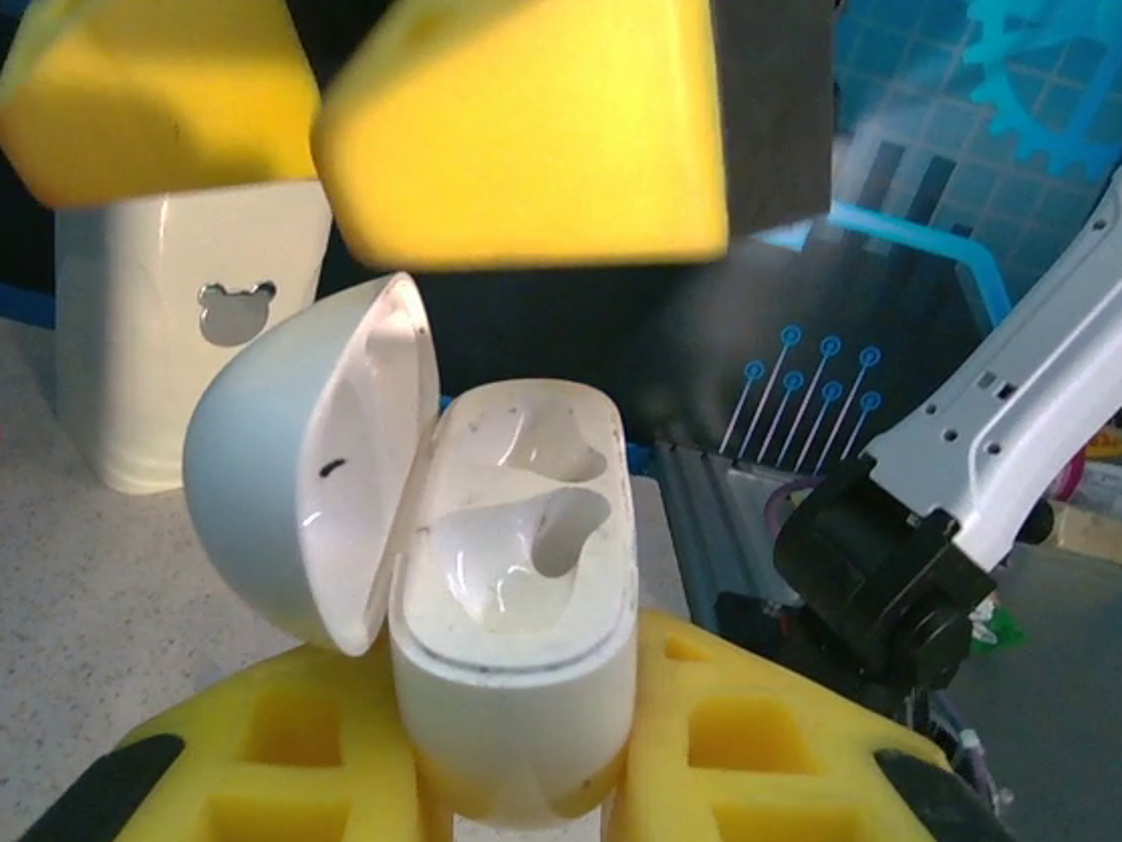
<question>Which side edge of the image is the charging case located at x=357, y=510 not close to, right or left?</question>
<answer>Right.</answer>
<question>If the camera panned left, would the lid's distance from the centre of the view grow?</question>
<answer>No.</answer>
